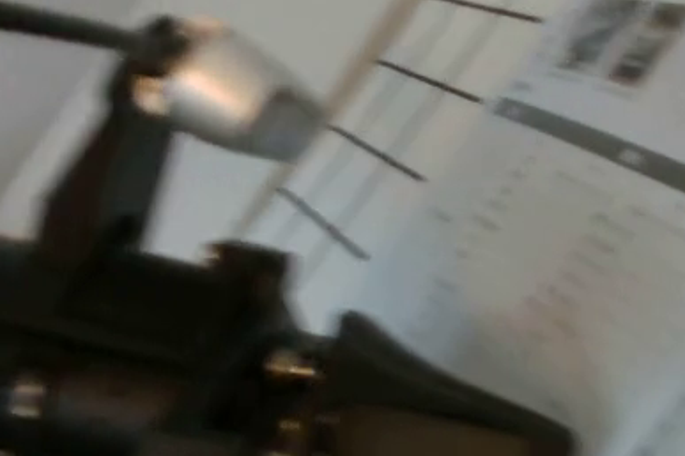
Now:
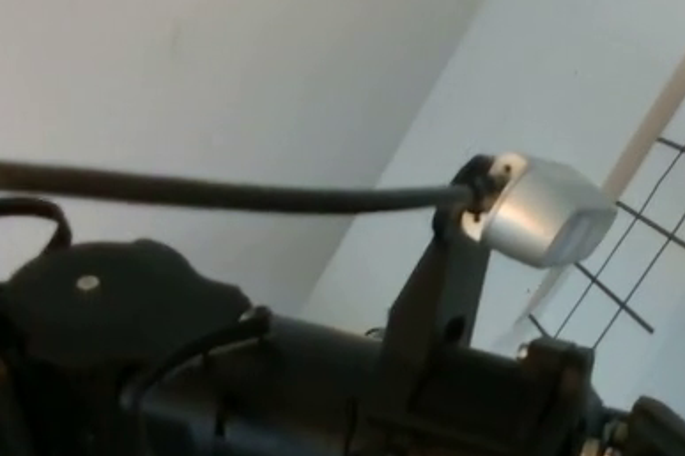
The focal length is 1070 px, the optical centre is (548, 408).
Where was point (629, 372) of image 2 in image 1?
[340, 298]
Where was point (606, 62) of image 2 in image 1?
out of view
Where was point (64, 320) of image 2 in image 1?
moved
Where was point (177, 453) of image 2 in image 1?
moved
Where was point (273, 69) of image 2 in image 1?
out of view
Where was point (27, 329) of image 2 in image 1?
moved
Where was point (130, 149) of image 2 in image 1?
out of view
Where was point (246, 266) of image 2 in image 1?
out of view
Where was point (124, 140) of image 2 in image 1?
out of view
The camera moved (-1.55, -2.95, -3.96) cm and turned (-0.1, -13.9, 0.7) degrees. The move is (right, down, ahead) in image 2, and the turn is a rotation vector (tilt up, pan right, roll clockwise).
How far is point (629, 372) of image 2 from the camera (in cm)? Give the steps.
Same point in image 1: (340, 298)
Lens distortion: small
Corrected for the turn = (340, 298) rotated by (0.1, 13.9, -0.7) degrees = (601, 299)
Disparity in y = 299 - 372 = -73 px
Pixels from centre = 299 - 408 = -109 px
Depth = (focal length * move down - pixels from centre * move ahead) / disparity = (1070 * (-2.95) - (-109) * (-3.96)) / (-73) = (-3156.5 - 431.64) / (-73) = -3588.14 / (-73) = 49.2 cm
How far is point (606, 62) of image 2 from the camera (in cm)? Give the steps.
Same point in image 1: out of view, so can't triangulate
Estimated depth: about 72.6 cm
